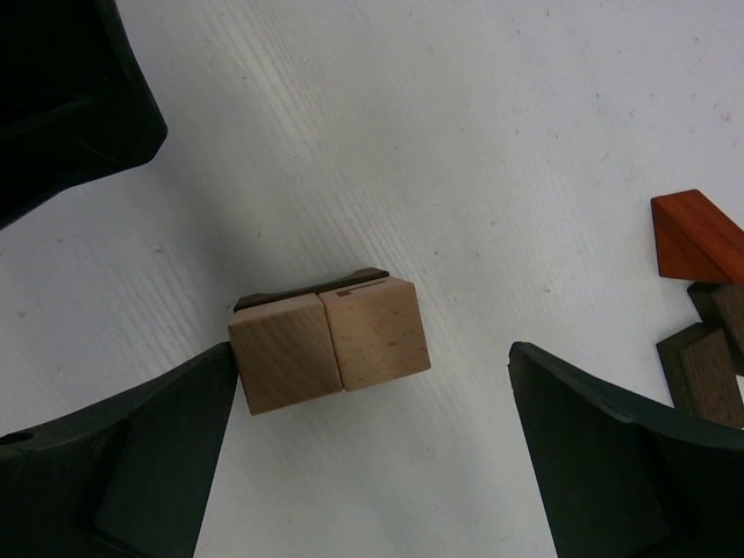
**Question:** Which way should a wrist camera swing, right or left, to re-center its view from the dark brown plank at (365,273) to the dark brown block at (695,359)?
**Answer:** right

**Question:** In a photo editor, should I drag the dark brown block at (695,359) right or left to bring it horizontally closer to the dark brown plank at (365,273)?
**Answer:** left

